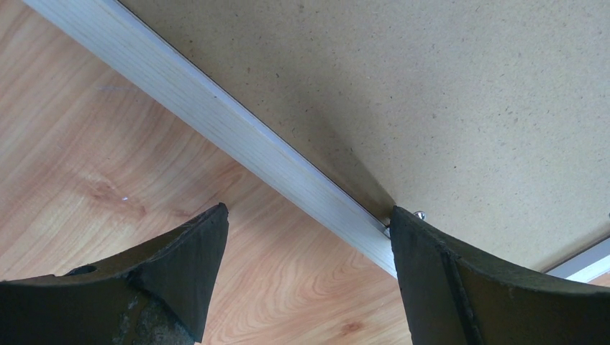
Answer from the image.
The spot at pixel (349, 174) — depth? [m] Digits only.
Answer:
0.15
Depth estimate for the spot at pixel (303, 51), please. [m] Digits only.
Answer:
0.12
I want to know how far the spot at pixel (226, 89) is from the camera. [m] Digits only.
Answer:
0.12
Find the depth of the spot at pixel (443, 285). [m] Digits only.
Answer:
0.09
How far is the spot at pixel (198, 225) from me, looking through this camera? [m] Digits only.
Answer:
0.11
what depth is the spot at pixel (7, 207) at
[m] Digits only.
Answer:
0.14
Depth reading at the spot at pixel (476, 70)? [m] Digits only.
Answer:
0.13
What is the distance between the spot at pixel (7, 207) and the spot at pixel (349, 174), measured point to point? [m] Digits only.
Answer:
0.16
